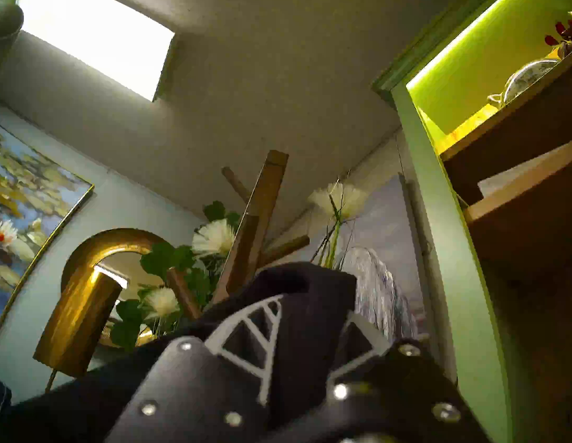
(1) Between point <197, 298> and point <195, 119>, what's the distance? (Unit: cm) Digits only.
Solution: 97.0
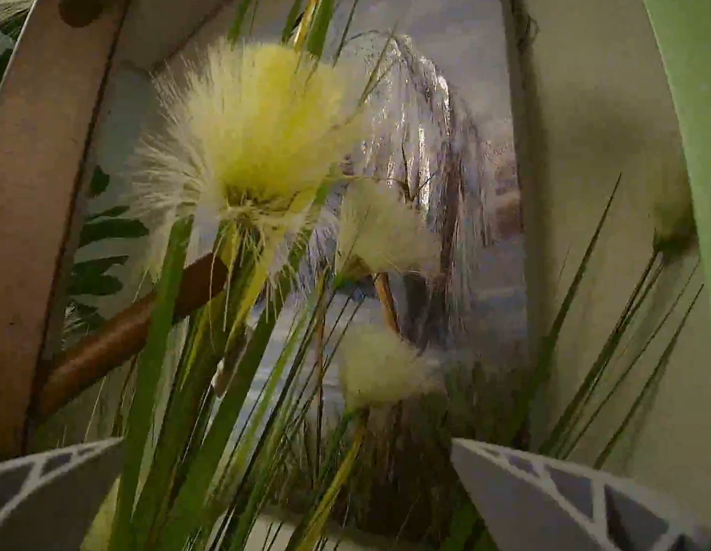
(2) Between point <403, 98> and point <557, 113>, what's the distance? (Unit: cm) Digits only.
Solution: 22.5
